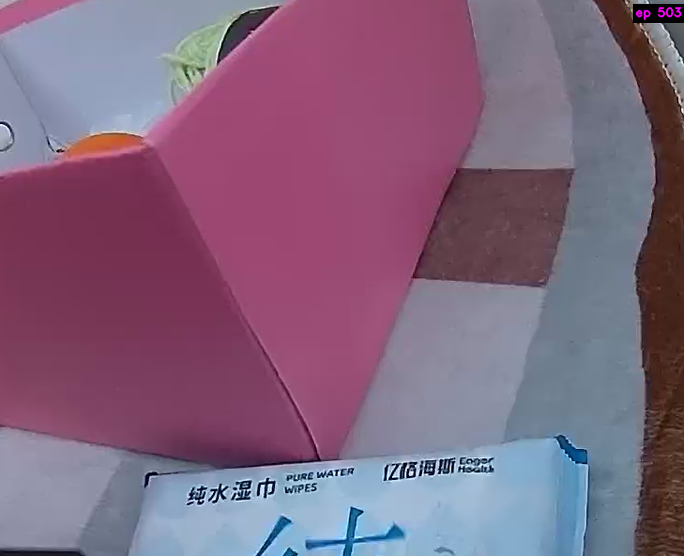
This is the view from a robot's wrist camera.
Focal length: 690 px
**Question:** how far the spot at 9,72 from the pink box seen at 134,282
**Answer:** 321mm.

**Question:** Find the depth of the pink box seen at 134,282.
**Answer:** 145mm.

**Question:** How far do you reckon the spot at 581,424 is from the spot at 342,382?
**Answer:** 66mm.

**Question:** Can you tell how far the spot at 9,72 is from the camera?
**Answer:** 389mm.

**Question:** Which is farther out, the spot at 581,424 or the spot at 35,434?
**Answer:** The spot at 35,434.

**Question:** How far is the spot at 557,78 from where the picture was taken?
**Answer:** 277mm.

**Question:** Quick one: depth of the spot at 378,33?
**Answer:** 199mm.

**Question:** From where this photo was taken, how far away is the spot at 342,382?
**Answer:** 189mm.

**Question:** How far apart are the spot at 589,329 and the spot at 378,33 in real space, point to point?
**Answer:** 109mm.

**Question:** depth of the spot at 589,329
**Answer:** 204mm.

